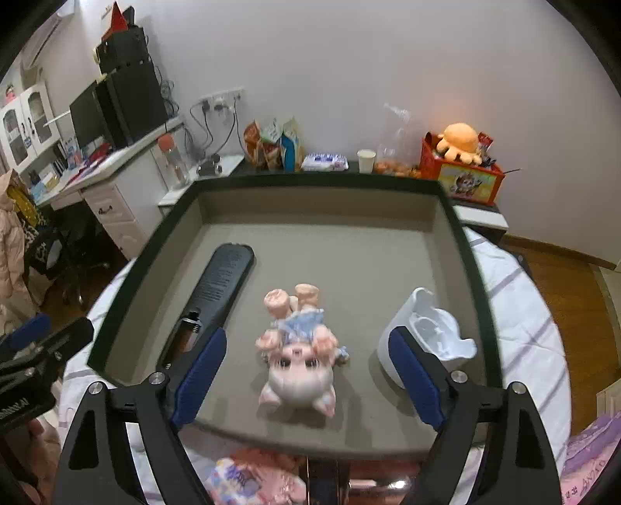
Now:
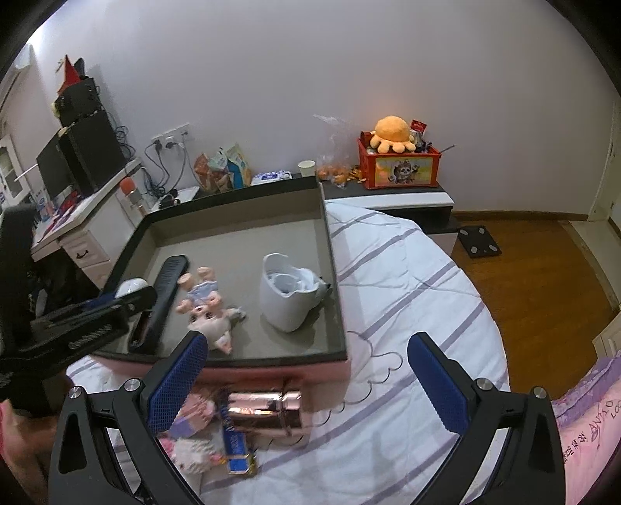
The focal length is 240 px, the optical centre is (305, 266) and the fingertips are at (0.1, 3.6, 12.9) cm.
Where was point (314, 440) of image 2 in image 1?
out of view
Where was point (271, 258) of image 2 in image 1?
[418, 296]
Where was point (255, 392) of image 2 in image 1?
[377, 481]
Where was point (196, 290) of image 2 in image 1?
[294, 321]
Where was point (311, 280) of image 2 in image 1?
[454, 330]
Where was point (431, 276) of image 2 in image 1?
[537, 330]
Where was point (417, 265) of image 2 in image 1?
[526, 316]
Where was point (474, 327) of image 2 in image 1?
[559, 391]
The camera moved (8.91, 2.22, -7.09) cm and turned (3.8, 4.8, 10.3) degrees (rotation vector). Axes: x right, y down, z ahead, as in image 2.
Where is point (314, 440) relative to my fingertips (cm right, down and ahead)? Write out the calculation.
Same point in image 1: out of view, so can't triangulate
Depth by eye ≈ 14.8 cm
Right of the camera ≈ 0.7 cm
Down from the camera ≈ 13.3 cm
From the fingertips = (right, down, depth) − fingertips = (0.7, 13.3, 14.8) − (0.1, 3.6, 12.9) = (0.6, 9.7, 1.9) cm
Between the fingers? no
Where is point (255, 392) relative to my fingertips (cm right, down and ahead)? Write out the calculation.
Same point in image 1: (377, 481)
Lens distortion: too large to triangulate
Depth by eye ≈ 14.8 cm
Right of the camera ≈ -3.5 cm
Down from the camera ≈ 8.8 cm
From the fingertips = (right, down, depth) − fingertips = (-3.5, 8.8, 14.8) − (0.1, 3.6, 12.9) = (-3.6, 5.2, 1.9) cm
Between the fingers? no
